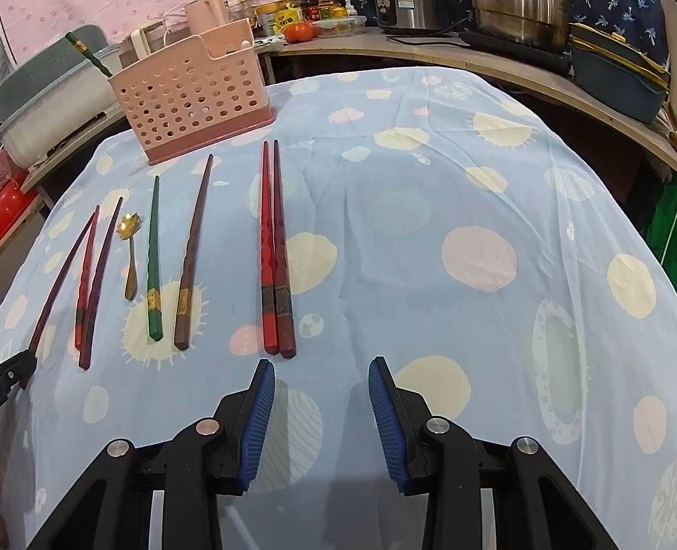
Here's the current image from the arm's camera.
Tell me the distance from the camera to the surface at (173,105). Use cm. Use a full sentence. From the lens, the surface at (173,105) is about 29.2 cm away.
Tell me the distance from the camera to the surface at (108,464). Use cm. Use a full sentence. From the lens, the surface at (108,464) is about 4.9 cm away.
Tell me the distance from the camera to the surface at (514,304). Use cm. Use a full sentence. From the lens, the surface at (514,304) is about 13.9 cm away.
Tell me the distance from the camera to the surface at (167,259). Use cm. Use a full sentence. From the lens, the surface at (167,259) is about 20.4 cm away.
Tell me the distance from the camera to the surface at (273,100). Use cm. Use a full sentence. From the lens, the surface at (273,100) is about 38.9 cm away.
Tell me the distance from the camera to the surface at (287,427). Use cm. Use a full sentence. From the lens, the surface at (287,427) is about 11.7 cm away.
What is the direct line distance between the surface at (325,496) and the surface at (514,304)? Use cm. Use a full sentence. The Euclidean distance from the surface at (325,496) to the surface at (514,304) measures 12.6 cm.
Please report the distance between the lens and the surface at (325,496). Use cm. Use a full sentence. The camera is separated from the surface at (325,496) by 9.5 cm.
